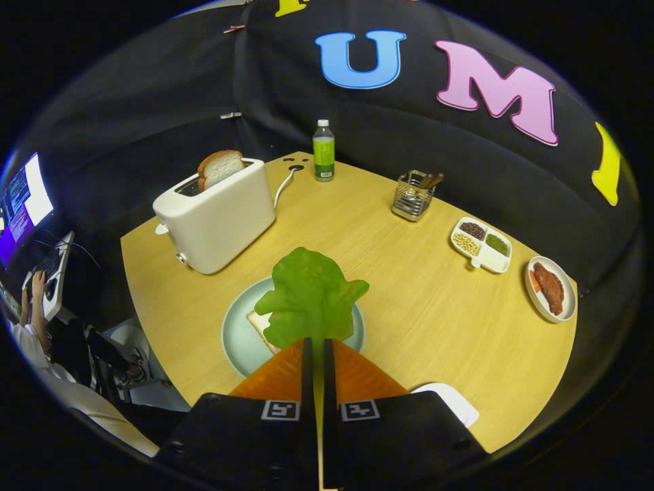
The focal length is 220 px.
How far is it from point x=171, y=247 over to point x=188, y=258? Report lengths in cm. Looks like 16.3 centimetres.
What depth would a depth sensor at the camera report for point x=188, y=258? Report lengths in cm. Roughly 34.0 centimetres.
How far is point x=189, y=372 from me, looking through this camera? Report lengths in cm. It's roughly 23.5 centimetres from the lens.
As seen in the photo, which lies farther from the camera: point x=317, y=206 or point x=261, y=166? Point x=317, y=206 is the farther one.
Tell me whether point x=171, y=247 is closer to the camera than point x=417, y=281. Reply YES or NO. NO
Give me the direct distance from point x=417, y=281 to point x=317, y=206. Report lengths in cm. Close to 32.1 centimetres.
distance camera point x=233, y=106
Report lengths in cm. It's roughly 77.3 centimetres from the lens.
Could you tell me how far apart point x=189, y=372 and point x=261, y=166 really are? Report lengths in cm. Around 40.4 centimetres, point to point.
